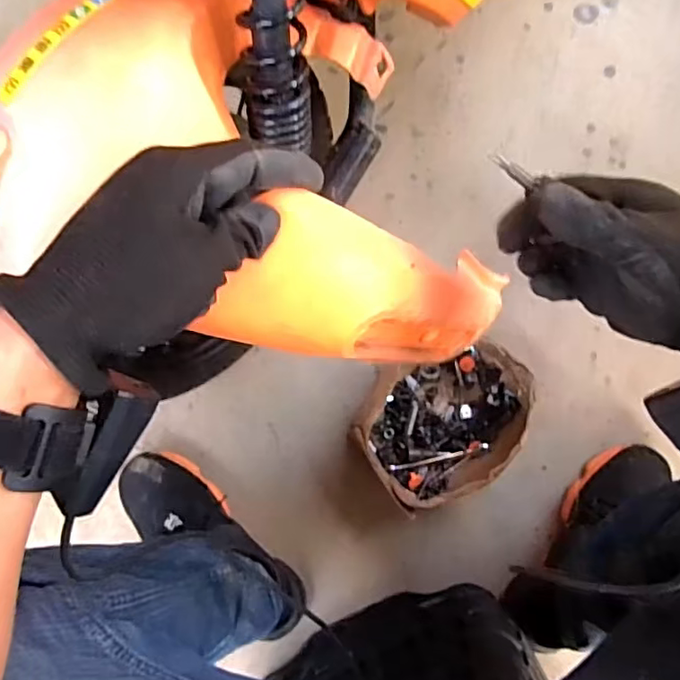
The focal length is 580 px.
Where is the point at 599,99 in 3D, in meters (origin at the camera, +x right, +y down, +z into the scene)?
(0.360, -0.333, 0.820)

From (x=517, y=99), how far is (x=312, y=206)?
624mm

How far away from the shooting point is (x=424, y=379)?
2.412ft

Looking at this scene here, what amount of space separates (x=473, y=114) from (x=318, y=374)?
42.5 cm

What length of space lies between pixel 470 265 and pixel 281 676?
513mm

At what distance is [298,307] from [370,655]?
0.457 meters

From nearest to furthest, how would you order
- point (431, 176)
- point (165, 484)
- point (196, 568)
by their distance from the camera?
point (196, 568)
point (165, 484)
point (431, 176)

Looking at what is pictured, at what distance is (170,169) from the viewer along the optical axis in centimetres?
25.0

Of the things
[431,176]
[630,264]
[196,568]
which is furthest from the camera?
[431,176]

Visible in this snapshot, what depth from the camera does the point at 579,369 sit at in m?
0.743

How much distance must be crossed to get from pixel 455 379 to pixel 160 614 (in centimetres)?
44.9

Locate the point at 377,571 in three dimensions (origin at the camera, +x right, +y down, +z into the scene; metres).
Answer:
(0.046, 0.289, 0.704)

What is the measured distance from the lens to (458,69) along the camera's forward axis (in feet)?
2.729

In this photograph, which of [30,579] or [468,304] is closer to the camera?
[30,579]

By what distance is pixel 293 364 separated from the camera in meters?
0.712

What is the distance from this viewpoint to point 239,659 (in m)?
0.660

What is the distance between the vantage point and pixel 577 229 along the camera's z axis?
12.03 inches

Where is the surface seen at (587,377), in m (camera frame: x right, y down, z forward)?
(0.316, 0.048, 0.741)

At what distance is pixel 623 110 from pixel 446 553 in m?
0.649

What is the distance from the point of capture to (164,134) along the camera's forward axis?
39.1 cm

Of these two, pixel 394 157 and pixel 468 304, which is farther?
pixel 394 157

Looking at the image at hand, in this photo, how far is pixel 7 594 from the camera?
232 mm

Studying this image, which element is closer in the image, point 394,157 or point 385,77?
point 385,77
